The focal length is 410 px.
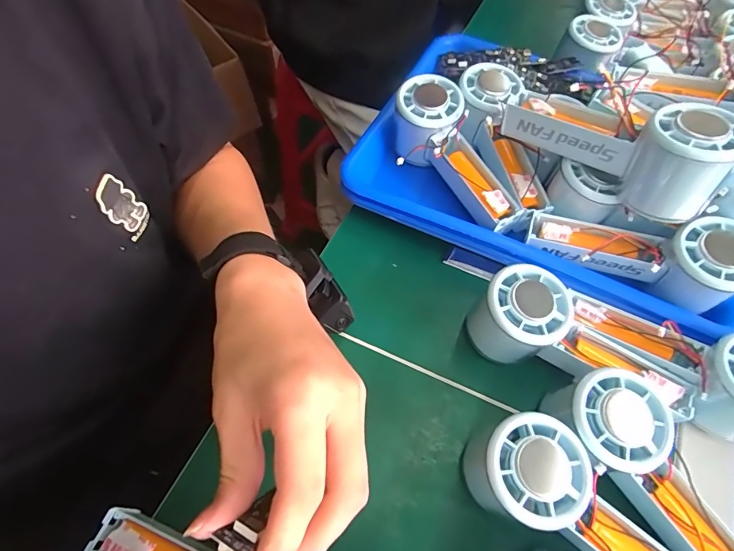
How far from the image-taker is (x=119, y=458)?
34.3cm

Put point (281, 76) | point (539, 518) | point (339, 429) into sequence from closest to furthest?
point (339, 429)
point (539, 518)
point (281, 76)

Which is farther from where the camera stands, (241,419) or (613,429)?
(613,429)

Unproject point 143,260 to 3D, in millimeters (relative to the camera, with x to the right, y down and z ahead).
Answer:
(-149, -10, 280)

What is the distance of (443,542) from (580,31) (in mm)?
495

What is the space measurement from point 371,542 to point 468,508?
0.064 metres

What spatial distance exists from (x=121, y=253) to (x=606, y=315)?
329mm

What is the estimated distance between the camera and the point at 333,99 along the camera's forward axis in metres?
0.668

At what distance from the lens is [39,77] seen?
19.0 centimetres

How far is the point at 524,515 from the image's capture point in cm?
21.0

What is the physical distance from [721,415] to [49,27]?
1.422 feet

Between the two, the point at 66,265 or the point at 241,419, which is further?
the point at 66,265

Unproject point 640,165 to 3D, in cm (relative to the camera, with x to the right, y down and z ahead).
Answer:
(18.8, -7.5, 28.0)

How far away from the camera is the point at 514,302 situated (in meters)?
0.268

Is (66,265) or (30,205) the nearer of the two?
(30,205)

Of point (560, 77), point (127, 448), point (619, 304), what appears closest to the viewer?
point (619, 304)

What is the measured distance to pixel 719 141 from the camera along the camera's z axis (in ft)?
0.793

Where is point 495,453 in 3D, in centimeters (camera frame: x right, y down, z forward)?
(7.1, 9.9, 22.6)

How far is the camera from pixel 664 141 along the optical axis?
0.819ft

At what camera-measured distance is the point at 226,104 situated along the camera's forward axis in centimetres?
36.1

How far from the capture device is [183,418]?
1.252 ft

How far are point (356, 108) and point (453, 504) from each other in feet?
1.826

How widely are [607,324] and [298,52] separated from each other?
59.6 centimetres
